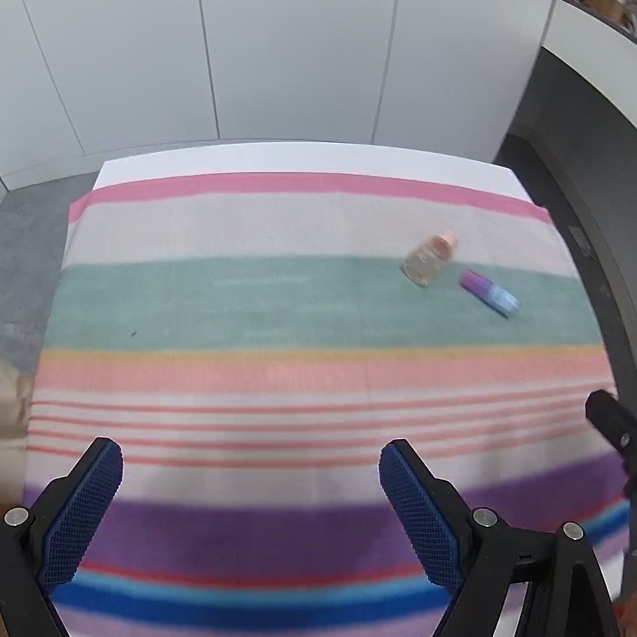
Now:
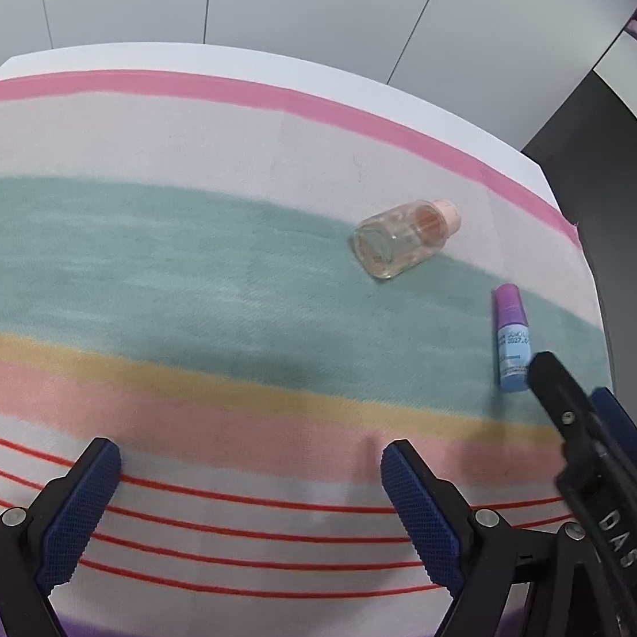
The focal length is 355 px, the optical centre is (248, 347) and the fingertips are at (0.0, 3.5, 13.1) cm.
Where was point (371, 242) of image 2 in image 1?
[413, 267]
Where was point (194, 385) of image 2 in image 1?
[348, 355]
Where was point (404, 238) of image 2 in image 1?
[429, 260]
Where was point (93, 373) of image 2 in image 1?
[295, 360]
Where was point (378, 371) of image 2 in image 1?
[433, 331]
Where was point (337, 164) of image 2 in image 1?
[381, 222]
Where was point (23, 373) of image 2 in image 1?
[252, 371]
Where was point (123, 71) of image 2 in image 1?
[220, 174]
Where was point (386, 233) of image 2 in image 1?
[419, 260]
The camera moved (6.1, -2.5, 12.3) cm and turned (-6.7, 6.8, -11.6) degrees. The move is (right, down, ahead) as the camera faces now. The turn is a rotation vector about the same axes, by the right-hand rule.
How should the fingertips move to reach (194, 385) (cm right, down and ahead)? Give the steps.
In image 1: (348, 355)
Lens distortion: small
Without the rotation = (348, 355) rotated by (6.7, -6.8, 11.6) degrees = (305, 329)
Parallax in x = 305 - 194 = 111 px
Pixels from centre = 305 - 248 = 57 px
Depth = (focal length × move right - pixels from centre × move ahead) / parallax = (355 × 6.1 - 57 × 12.3) / 111 = (2165.5 - 701.1) / 111 = 1464.4 / 111 = 13.2 cm
Right of the camera = (x - centre x) × depth / focal length = (194 - 248) × 13.2 / 355 = -2.0 cm
Down from the camera = (y - centre y) × depth / focal length = (385 - 347) × 13.2 / 355 = 1.4 cm
From the fingertips = (right, down, depth) - fingertips = (-2.0, 1.4, 13.2) - (0.0, 3.5, 13.1) = (-2.0, -2.1, 0.1) cm
Would the fingertips close on that exact spot? no
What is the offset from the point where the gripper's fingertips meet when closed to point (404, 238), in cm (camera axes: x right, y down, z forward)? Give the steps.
In image 1: (429, 260)
Lens distortion: too large to triangulate
Depth ≈ 14.5 cm
Right of the camera ≈ 7.1 cm
Down from the camera ≈ -4.9 cm
From the fingertips = (right, down, depth) - fingertips = (7.1, -4.9, 14.5) - (0.0, 3.5, 13.1) = (7.1, -8.4, 1.4) cm
Would the fingertips close on that exact spot? no
